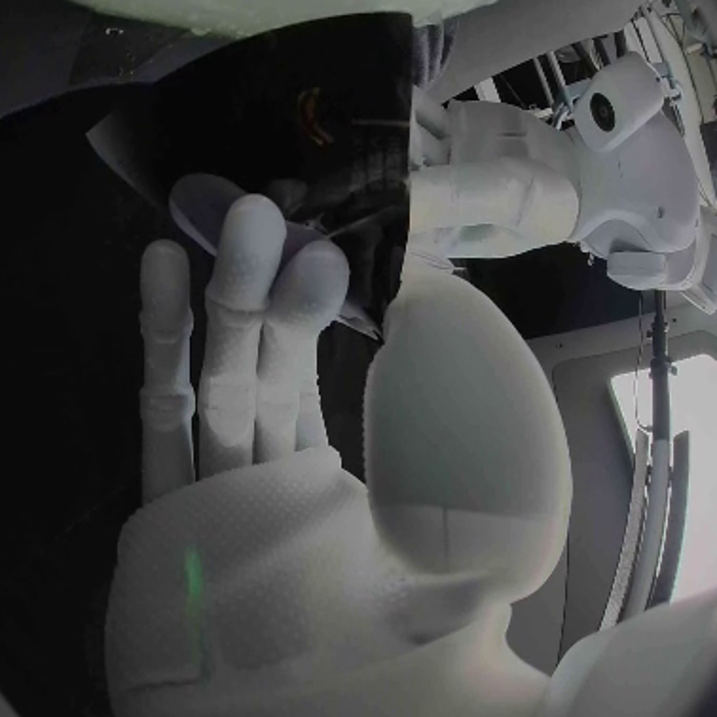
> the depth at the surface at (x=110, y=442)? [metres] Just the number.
0.289
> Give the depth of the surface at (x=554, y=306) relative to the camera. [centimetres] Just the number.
220.9
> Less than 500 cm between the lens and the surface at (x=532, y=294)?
Yes
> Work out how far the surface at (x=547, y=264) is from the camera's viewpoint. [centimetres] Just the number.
211.3
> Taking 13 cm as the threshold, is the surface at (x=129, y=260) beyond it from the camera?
Yes
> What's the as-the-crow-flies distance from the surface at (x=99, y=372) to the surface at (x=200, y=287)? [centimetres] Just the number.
23.5
